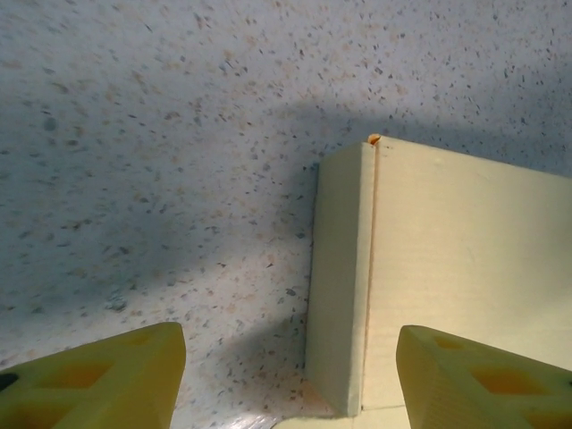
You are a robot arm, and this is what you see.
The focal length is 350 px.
distant one of the spot at pixel column 567, row 210, the spot at pixel column 414, row 194: The spot at pixel column 567, row 210.
distant one of the spot at pixel column 249, row 115, the spot at pixel column 90, row 347: The spot at pixel column 249, row 115.
distant one of the spot at pixel column 318, row 154, the spot at pixel column 134, row 355: The spot at pixel column 318, row 154.
Distance (the spot at pixel column 318, row 154, the spot at pixel column 414, row 194): 0.051 meters.
